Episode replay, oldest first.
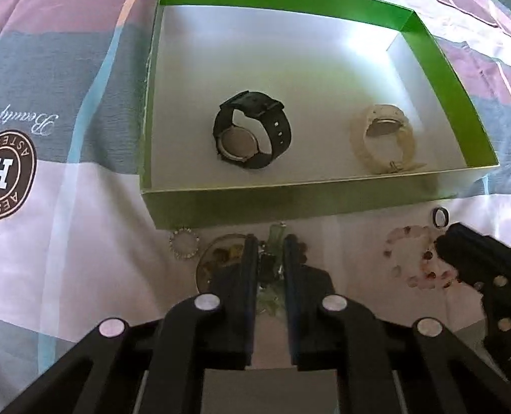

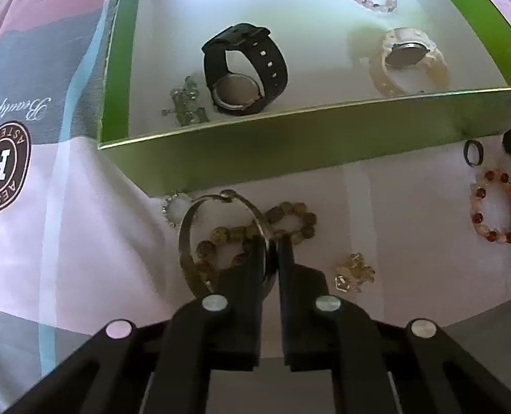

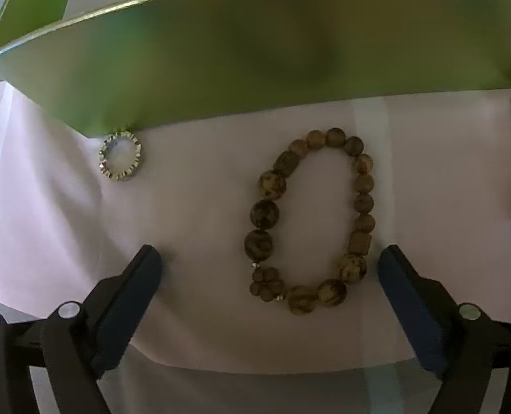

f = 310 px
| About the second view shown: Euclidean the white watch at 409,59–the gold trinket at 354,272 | 0.161 m |
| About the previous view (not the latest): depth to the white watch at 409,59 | 0.194 m |
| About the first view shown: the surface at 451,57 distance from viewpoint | 0.360 m |
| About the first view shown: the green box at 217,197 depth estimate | 0.163 m |
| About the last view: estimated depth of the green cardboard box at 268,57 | 0.087 m |
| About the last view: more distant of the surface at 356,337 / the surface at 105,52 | the surface at 356,337 |
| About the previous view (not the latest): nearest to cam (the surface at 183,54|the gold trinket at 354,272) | the gold trinket at 354,272 |
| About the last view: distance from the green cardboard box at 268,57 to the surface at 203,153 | 0.051 m |
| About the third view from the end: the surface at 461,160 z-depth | 0.246 m |
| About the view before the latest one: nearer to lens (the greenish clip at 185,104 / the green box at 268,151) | the green box |
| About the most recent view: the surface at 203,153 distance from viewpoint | 0.124 m |
